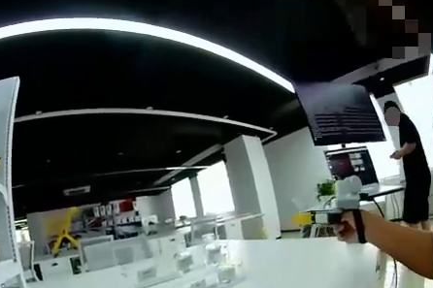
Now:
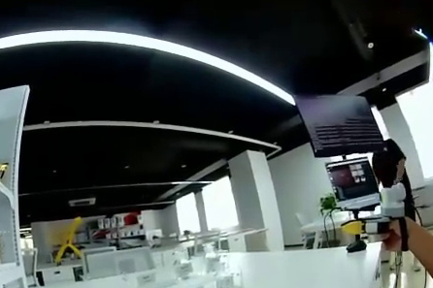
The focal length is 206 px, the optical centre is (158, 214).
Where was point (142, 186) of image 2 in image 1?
[136, 173]
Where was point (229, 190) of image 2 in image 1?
[225, 175]
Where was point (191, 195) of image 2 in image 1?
[186, 180]
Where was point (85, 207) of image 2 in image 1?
[80, 195]
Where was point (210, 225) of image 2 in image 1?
[206, 210]
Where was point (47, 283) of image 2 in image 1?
[45, 277]
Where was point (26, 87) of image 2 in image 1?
[16, 79]
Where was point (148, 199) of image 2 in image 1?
[143, 185]
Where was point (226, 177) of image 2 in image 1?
[221, 162]
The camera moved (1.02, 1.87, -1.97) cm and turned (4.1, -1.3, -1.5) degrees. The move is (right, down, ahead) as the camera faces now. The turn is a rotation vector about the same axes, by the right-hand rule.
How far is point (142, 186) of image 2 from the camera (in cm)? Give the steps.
In image 1: (136, 173)
Lens distortion: small
Without the rotation = (136, 173) rotated by (-4.1, 1.3, 1.5) degrees = (142, 188)
Parallax in y = 188 - 186 = 2 px, too small to triangulate
Estimated depth ≈ 599.2 cm
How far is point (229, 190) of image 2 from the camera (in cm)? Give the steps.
In image 1: (225, 175)
Lens distortion: small
Without the rotation = (225, 175) rotated by (-4.1, 1.3, 1.5) degrees = (230, 192)
Parallax in y = 192 - 190 = 2 px, too small to triangulate
Estimated depth ≈ 528.5 cm
